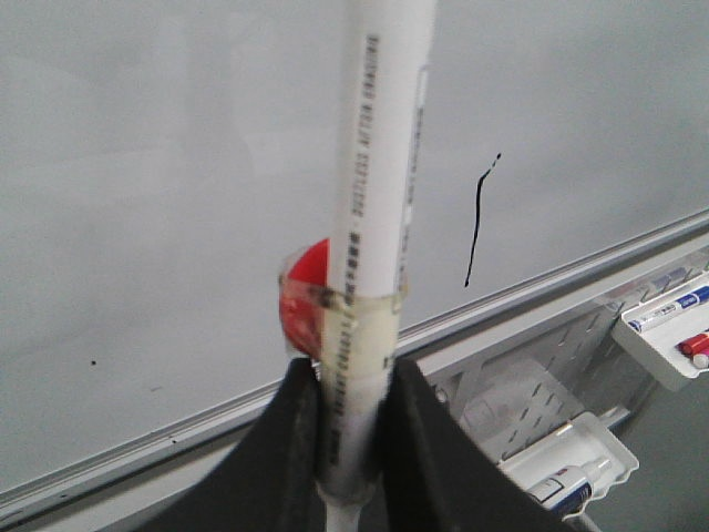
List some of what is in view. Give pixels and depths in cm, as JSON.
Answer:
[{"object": "marker", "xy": [382, 166], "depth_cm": 7.7}]

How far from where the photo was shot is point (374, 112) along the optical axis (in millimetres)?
75

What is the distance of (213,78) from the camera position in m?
0.168

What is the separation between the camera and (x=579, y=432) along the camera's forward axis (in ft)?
2.312

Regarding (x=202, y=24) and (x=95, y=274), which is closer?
(x=202, y=24)

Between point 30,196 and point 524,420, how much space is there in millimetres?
561

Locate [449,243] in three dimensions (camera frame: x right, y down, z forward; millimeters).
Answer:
(52, 0, 300)

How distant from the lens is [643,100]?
0.317 metres

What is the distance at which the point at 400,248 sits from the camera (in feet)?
0.275

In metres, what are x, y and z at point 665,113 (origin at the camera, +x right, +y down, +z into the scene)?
(0.192, -0.081, 0.341)

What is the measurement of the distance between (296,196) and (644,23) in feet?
0.645

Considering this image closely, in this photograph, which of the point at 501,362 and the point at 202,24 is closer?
the point at 202,24

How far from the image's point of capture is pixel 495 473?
0.074 meters

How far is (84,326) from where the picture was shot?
7.82 inches

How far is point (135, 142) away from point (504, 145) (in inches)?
6.95

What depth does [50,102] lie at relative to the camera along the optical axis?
0.486 ft

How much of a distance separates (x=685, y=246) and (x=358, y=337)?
0.546 metres
